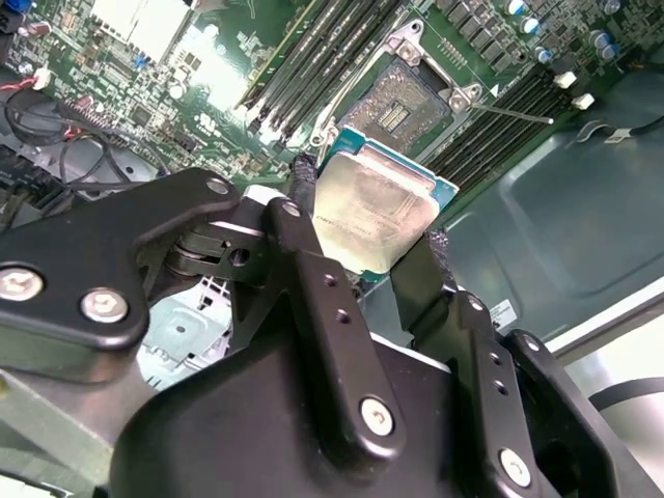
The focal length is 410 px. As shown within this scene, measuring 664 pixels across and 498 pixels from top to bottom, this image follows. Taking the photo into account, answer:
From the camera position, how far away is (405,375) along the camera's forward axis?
8.5 centimetres

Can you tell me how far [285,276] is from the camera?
90mm

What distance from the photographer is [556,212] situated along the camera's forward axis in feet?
0.80

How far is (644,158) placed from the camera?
8.48 inches

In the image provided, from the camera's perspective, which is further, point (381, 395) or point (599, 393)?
point (599, 393)

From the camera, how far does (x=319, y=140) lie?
287 millimetres

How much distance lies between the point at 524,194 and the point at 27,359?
0.28m

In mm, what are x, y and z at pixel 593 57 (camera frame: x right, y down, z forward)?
(162, -117, 250)

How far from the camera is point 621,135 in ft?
0.77

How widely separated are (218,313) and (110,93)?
0.542ft

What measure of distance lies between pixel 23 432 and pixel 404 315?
10.6 centimetres

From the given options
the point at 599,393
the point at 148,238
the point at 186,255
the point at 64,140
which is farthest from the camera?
the point at 599,393

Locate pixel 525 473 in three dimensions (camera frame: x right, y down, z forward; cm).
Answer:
(3.2, 3.7, 6.7)

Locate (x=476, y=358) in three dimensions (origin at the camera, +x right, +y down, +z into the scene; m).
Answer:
(0.033, 0.025, 0.091)

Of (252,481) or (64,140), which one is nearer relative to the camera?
(252,481)

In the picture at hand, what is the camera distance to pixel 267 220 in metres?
0.11

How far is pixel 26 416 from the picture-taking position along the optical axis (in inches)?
2.30

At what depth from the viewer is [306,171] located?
0.456 feet

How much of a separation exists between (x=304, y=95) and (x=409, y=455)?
243 mm

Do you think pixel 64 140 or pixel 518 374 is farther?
pixel 64 140

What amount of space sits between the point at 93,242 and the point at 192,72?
0.23 m

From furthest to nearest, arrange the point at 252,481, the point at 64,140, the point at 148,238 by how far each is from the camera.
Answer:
the point at 64,140, the point at 148,238, the point at 252,481

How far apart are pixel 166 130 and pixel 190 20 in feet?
0.25
